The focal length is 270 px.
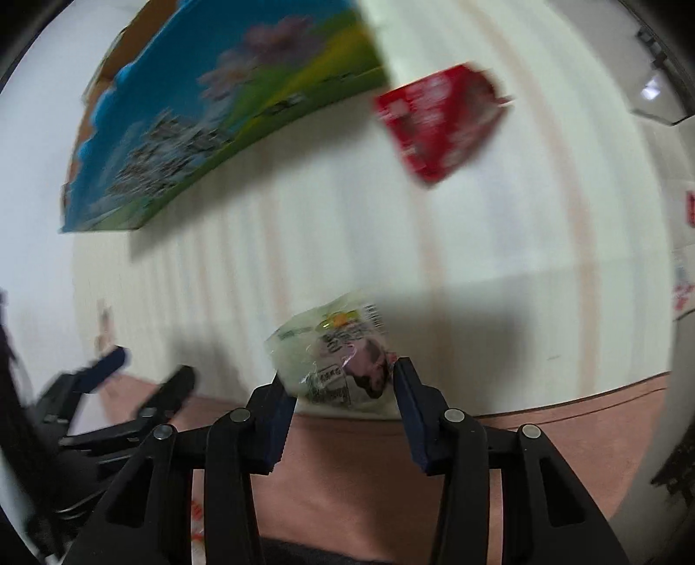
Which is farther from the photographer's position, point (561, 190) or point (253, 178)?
point (253, 178)

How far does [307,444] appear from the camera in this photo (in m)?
0.167

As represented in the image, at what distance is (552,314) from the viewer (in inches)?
3.94

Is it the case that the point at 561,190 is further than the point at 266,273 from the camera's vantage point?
No

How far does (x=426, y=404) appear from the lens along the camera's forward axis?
80 millimetres

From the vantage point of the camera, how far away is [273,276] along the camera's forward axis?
159mm

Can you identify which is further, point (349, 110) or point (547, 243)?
point (349, 110)

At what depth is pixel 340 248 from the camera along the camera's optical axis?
0.140 m

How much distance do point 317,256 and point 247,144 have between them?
4.07 inches

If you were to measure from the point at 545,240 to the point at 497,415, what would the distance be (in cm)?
9.4

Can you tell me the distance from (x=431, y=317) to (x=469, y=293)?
2.2 centimetres

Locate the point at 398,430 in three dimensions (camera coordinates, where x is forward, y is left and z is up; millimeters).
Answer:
(140, -30, -79)

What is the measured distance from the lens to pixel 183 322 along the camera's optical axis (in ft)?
0.681

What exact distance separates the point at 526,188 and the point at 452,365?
94mm

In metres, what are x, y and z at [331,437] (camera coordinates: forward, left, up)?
(0.158, 0.010, -0.094)

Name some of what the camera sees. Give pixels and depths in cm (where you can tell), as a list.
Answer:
- white padded seat [682, 226]
- striped tablecloth [478, 244]: 11.2 cm
- pale green snack packet [335, 348]: 9.7 cm

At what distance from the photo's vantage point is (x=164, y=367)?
0.239 metres

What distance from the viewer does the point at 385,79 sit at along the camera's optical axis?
0.116m
